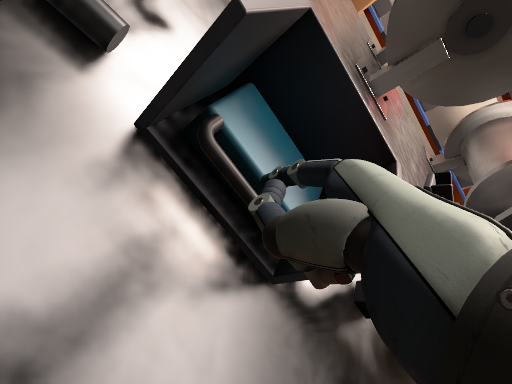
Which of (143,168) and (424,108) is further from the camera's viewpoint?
(424,108)

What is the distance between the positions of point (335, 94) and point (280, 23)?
0.094 meters

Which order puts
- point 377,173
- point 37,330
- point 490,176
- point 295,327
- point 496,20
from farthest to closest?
point 490,176
point 496,20
point 295,327
point 37,330
point 377,173

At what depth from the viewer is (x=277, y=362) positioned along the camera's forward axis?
0.231 m

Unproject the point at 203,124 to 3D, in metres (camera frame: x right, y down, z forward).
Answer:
(-0.038, -0.049, 0.181)

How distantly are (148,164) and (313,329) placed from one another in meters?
0.247

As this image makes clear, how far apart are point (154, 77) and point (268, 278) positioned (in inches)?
8.89

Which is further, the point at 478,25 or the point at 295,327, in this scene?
the point at 478,25

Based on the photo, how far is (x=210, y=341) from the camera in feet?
0.629

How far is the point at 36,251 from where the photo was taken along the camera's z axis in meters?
0.138

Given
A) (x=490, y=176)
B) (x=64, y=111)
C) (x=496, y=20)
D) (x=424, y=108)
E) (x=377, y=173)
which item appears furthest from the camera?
(x=424, y=108)

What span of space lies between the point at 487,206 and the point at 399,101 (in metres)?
0.886

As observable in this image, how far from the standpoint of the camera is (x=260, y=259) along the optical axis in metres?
0.245

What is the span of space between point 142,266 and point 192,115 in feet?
0.477

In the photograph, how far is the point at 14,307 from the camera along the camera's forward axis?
0.410 feet

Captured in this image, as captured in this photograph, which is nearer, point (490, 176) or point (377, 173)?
point (377, 173)

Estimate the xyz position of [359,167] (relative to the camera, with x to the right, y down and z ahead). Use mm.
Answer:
(42, -10, 101)

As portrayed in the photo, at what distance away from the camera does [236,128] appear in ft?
0.714

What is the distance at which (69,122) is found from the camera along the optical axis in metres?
0.172

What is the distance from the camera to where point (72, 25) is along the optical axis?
0.647ft

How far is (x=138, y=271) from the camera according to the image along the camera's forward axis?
0.172 metres

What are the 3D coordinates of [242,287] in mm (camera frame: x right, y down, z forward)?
(-12, 88, 231)

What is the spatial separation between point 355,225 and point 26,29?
244 millimetres
